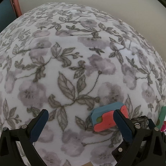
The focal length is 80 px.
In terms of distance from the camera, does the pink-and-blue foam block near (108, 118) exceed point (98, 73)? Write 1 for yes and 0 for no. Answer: 0
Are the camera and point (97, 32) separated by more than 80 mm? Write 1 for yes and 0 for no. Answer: 1
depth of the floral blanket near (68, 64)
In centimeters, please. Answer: The floral blanket near (68, 64) sits about 15.9 cm away.
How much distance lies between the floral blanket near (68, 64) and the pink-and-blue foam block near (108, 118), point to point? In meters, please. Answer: I get 0.130 m.
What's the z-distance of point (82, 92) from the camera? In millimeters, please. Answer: 146 mm from the camera.
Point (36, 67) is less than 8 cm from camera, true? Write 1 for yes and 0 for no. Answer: 0
